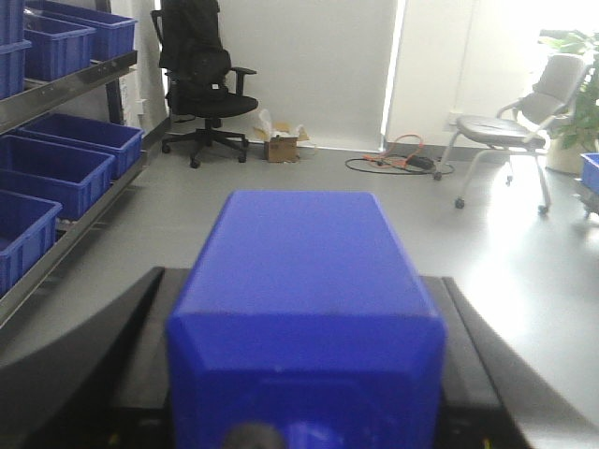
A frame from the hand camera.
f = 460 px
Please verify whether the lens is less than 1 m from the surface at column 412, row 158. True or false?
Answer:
False.
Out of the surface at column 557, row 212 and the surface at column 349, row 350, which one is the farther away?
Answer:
The surface at column 557, row 212.
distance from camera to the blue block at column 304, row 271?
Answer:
Roughly 0.084 m.
